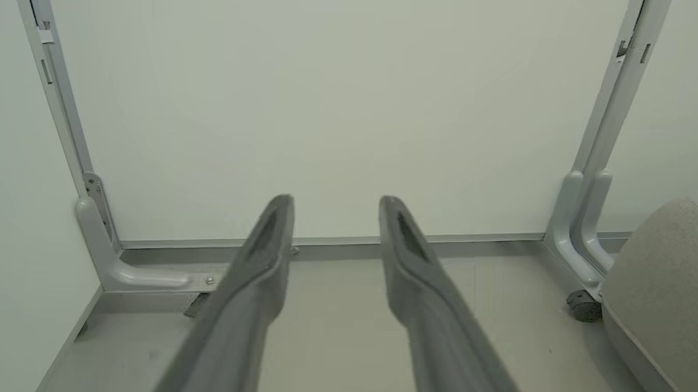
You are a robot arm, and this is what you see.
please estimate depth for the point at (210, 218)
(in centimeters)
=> 74.0
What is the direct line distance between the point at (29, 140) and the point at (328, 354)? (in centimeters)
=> 53.6
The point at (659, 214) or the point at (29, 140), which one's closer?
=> point at (29, 140)
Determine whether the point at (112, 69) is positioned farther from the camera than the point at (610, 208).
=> No
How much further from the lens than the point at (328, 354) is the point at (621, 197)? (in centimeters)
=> 19.8
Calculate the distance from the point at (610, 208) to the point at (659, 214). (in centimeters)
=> 30.5
